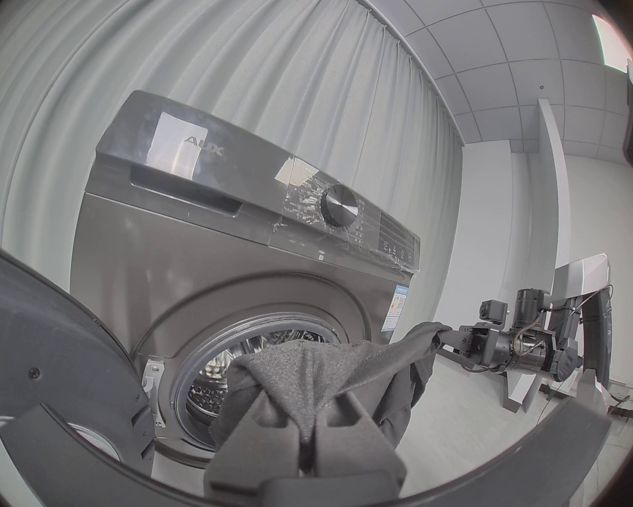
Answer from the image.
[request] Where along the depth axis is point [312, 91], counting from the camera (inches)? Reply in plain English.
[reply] The depth of point [312, 91] is 31.7 inches.
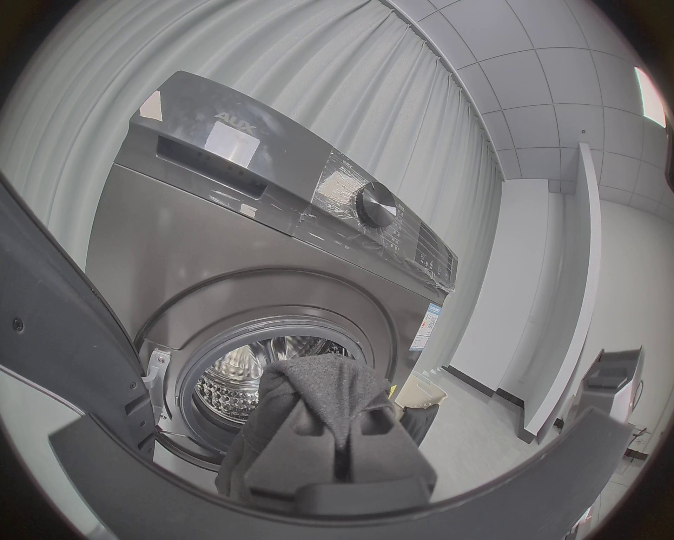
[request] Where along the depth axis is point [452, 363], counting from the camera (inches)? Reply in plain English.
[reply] The depth of point [452, 363] is 76.4 inches.
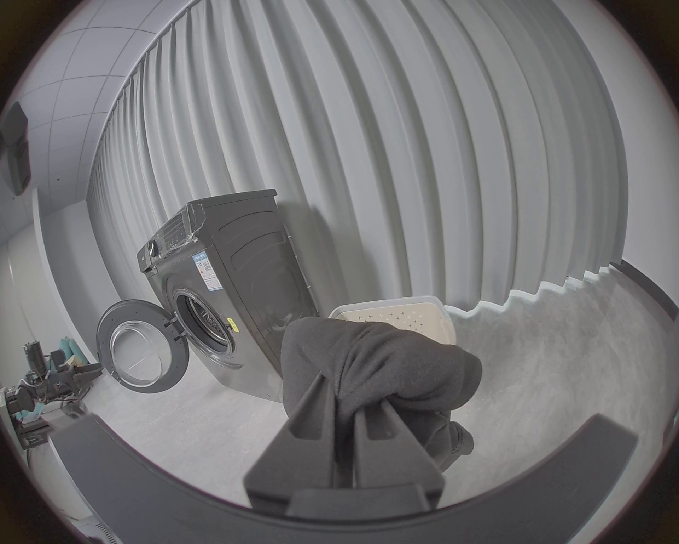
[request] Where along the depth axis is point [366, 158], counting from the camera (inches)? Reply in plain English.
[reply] The depth of point [366, 158] is 27.0 inches.
